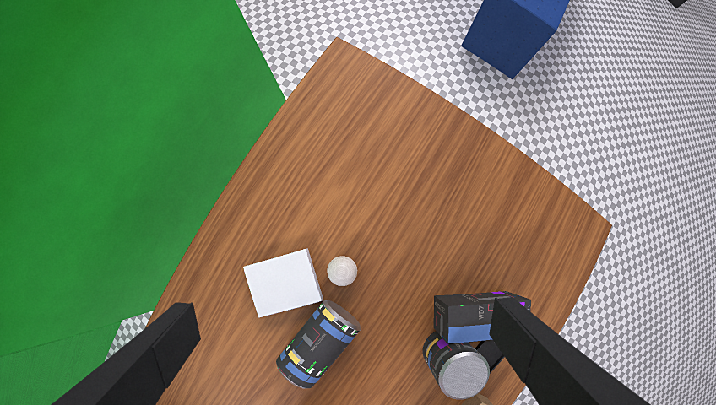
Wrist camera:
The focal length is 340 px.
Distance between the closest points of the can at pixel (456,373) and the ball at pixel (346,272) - 144 mm
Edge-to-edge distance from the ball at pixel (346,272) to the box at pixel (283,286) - 19 mm
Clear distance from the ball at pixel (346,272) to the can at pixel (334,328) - 25 mm
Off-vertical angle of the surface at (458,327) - 90 deg
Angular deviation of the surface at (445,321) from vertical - 2 deg
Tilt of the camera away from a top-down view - 6 deg
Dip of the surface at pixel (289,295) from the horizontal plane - 0 deg
